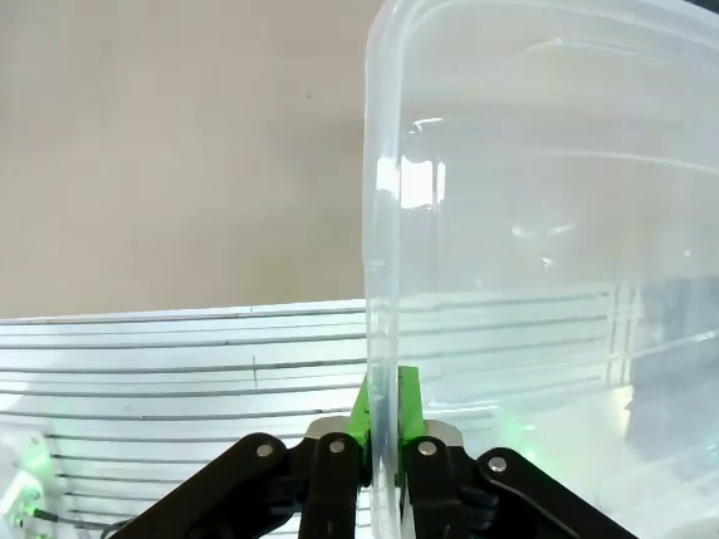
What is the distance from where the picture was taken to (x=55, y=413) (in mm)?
460

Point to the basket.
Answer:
(562, 230)

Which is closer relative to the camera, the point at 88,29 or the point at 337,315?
the point at 88,29

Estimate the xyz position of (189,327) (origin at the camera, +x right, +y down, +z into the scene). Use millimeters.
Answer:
(-190, 64, 481)

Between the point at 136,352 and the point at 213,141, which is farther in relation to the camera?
the point at 136,352

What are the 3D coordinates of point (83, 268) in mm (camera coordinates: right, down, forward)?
(-217, -3, 314)

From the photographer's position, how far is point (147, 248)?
0.321m

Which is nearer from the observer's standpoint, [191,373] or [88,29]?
[88,29]

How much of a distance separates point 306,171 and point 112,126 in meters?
0.156

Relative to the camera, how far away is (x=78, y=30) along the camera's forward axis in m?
0.281

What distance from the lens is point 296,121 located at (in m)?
0.324

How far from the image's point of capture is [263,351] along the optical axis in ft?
1.640

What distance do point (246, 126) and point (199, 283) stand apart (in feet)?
0.404

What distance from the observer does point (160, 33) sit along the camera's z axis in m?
0.295

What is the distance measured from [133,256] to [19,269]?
0.110 m

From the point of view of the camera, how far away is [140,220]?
31.6 cm

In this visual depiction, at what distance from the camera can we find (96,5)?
27.9 centimetres
